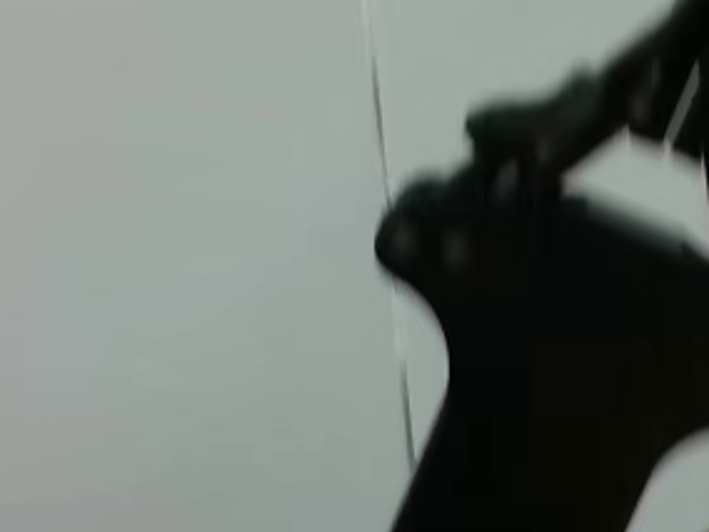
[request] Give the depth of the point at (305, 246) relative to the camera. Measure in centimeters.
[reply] Approximately 72.4 centimeters
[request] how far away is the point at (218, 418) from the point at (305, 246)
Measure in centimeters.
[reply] Approximately 9.2 centimeters
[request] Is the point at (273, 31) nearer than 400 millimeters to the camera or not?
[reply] No
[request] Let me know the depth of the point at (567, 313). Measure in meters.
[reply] Approximately 0.296 meters
